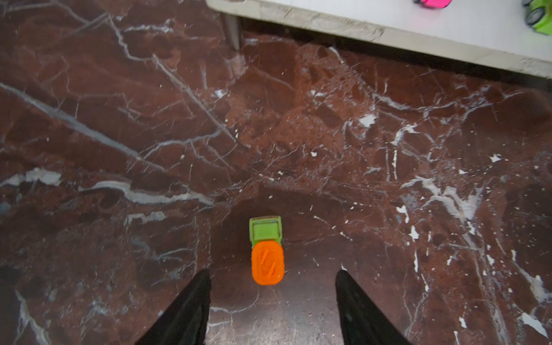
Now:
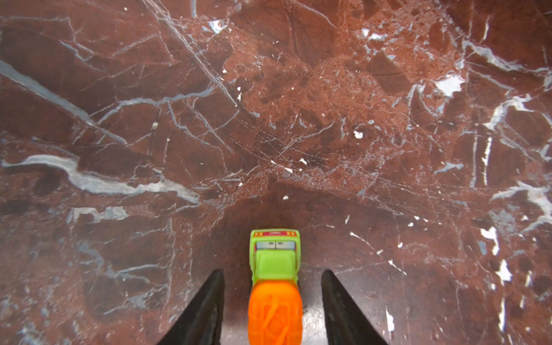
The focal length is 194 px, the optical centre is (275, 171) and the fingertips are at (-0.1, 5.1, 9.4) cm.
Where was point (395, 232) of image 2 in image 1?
[342, 213]
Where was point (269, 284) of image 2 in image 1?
[262, 241]
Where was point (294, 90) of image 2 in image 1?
[271, 129]
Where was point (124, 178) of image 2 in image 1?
[163, 192]
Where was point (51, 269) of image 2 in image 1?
[113, 258]
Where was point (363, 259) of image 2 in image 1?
[323, 233]
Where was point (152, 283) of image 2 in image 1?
[184, 261]
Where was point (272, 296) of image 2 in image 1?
[265, 246]
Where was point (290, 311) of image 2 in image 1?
[276, 254]
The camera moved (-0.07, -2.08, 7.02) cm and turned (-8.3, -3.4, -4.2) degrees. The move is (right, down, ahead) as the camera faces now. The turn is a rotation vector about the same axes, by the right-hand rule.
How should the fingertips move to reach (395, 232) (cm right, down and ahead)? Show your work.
In image 1: (342, 213)
Lens distortion: small
Without the rotation = (342, 213) rotated by (8.3, 3.4, 4.2) degrees = (351, 190)
Parallax in x = 351 - 395 = -44 px
Pixels from centre = 351 - 275 = 76 px
Depth = (focal length · move right - pixels from centre · move ahead) / parallax = (194 · (-0.07) - 76 · 7.02) / (-44) = (-13.58 - 533.52) / (-44) = -547.1 / (-44) = 12.4 cm
Right of the camera ≈ 7.7 cm
Down from the camera ≈ 3.7 cm
From the fingertips = (right, down, depth) - fingertips = (7.7, 3.7, 12.4) - (-0.1, 5.1, 9.4) = (7.8, -1.4, 3.0) cm
Would the fingertips close on that exact spot? no
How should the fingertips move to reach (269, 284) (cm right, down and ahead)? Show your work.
In image 1: (262, 241)
Lens distortion: small
Without the rotation = (262, 241) rotated by (8.3, 3.4, 4.2) degrees = (270, 210)
Parallax in y = 210 - 284 = -74 px
Pixels from centre = 210 - 171 = 39 px
Depth = (focal length · move down - pixels from centre · move ahead) / parallax = (194 · (-2.08) - 39 · 7.02) / (-74) = (-403.52 - 273.78) / (-74) = -677.3 / (-74) = 9.2 cm
Right of the camera ≈ -0.3 cm
Down from the camera ≈ 5.0 cm
From the fingertips = (right, down, depth) - fingertips = (-0.3, 5.0, 9.2) - (-0.1, 5.1, 9.4) = (-0.2, -0.1, -0.2) cm
Would the fingertips close on that exact spot? yes
